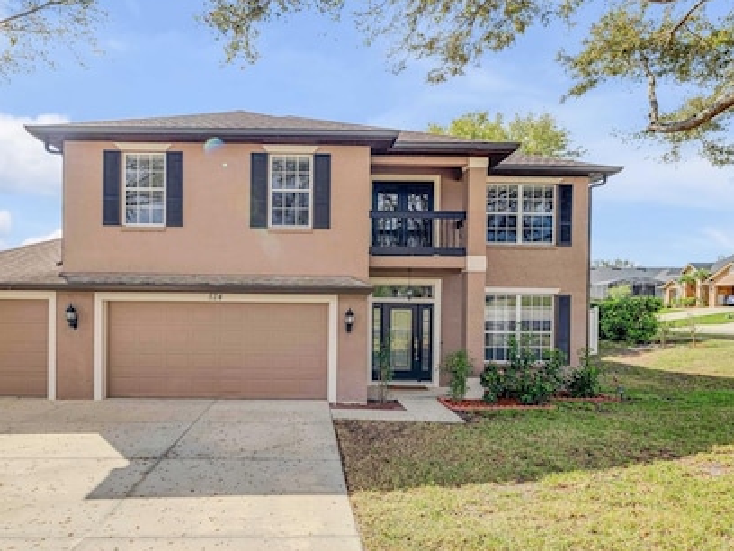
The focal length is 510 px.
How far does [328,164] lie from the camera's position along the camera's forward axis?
11.4 m

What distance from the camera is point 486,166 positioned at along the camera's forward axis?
12.6 meters

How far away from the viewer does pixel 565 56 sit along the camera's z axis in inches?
459

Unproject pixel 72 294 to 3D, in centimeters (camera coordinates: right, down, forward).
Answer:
(-630, 40, 1039)

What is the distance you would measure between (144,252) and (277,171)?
11.2ft

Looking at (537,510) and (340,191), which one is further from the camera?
(340,191)

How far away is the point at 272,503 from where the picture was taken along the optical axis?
17.3 feet

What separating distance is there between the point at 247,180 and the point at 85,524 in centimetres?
797

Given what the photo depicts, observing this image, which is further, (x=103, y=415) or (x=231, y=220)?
(x=231, y=220)

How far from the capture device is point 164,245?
35.8ft

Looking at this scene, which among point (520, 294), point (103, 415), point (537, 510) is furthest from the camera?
point (520, 294)

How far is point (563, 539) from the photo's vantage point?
4.56m

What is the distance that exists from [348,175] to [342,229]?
1173mm

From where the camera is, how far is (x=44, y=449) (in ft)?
22.7

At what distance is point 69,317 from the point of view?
33.6 feet

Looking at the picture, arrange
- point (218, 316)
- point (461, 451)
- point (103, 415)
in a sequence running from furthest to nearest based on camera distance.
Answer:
1. point (218, 316)
2. point (103, 415)
3. point (461, 451)

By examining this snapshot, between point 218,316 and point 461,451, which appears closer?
point 461,451

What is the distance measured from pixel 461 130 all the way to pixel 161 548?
28.0m

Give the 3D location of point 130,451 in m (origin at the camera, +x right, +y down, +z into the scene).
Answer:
(-3.42, 2.52, 6.92)

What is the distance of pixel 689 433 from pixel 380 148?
7.89 meters

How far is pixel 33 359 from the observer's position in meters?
10.4

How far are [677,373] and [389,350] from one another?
8.48m

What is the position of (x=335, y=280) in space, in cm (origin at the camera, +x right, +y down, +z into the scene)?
(-72, 12, 1109)
